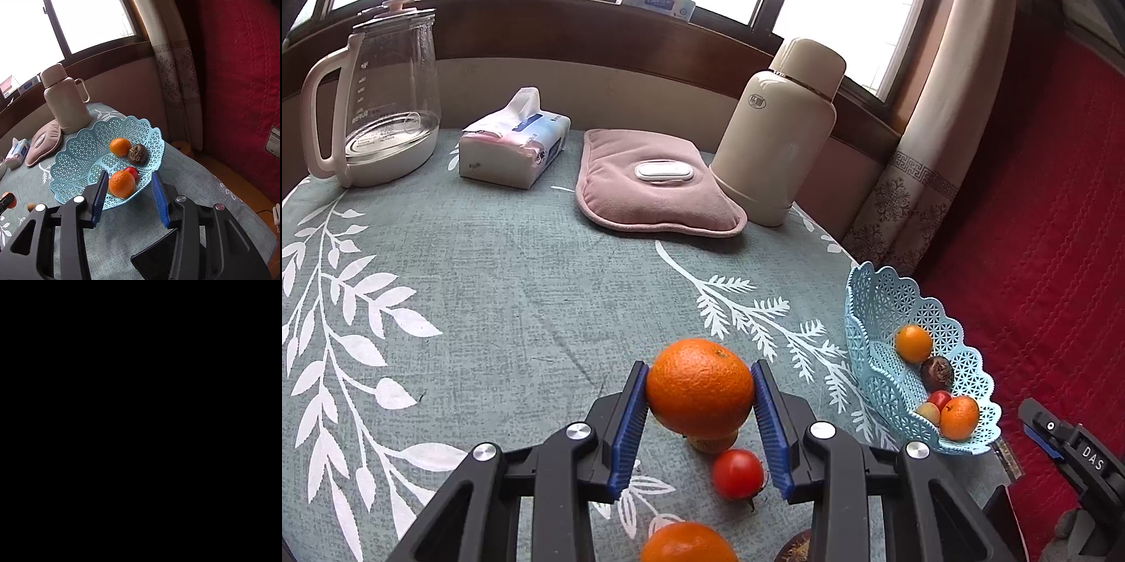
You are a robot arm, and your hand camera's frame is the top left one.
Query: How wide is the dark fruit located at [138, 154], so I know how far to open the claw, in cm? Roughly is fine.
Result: My estimate is 4 cm.
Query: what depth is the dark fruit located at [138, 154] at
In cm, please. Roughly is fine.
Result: Somewhere near 23 cm.
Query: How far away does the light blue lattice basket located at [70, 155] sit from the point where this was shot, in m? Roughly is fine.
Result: The camera is 0.28 m from the light blue lattice basket located at [70, 155].
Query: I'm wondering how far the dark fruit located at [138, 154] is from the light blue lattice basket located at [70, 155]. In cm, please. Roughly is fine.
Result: Around 15 cm, point to point.
